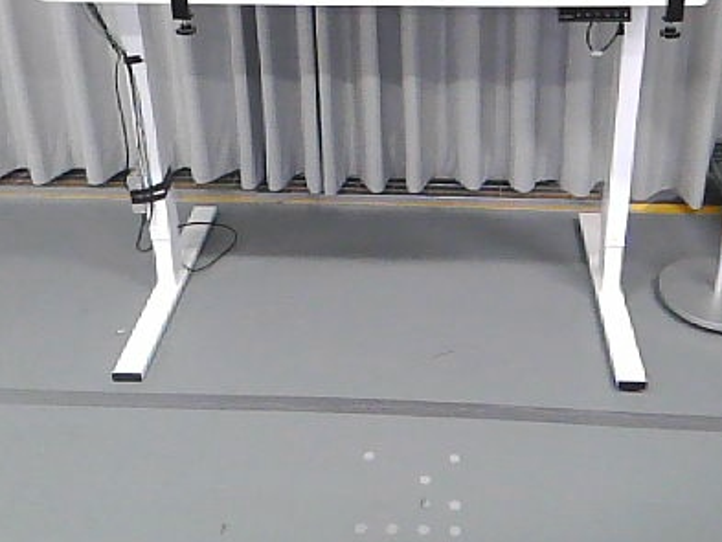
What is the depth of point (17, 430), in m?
1.800
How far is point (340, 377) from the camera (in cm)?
193.0
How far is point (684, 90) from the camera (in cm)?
243.9
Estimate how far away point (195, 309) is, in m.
2.120
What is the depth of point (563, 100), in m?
2.439
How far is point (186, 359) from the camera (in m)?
2.022
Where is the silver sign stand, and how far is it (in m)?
(708, 294), 2.166 m
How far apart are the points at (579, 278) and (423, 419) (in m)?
0.623
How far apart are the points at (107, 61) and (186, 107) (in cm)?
26.6
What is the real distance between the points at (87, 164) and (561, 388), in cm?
155.8
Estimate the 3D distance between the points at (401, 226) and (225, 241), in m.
0.466
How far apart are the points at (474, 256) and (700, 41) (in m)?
0.800
